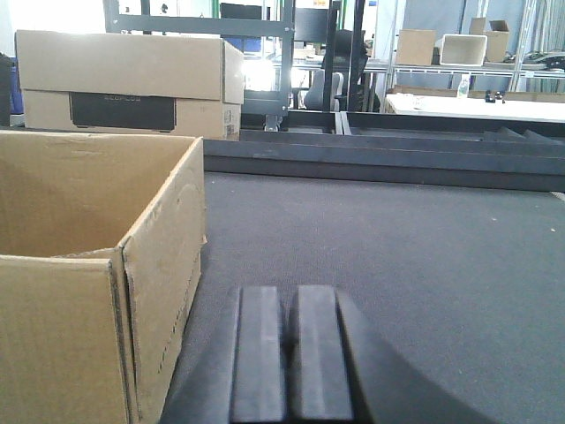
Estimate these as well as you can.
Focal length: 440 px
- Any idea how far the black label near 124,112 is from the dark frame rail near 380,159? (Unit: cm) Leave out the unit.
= 59.6
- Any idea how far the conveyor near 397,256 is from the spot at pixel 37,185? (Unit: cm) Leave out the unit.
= 52.4
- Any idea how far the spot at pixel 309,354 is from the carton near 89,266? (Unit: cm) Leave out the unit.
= 20.9
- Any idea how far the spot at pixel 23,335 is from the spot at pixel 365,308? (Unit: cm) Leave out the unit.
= 39.4
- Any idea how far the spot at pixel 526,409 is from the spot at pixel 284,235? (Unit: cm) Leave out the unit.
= 42.1
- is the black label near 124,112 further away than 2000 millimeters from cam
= nope
